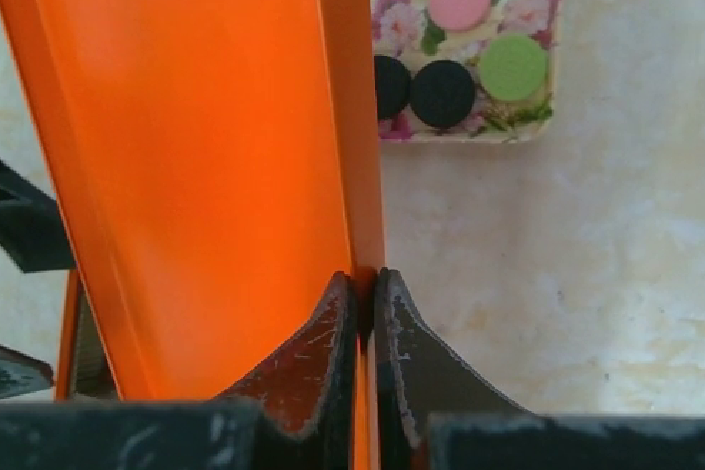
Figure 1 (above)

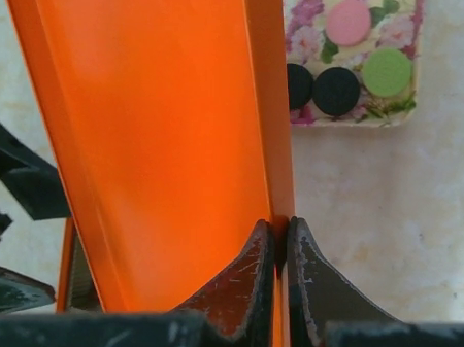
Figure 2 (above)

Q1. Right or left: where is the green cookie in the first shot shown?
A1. right

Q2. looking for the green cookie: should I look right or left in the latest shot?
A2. right

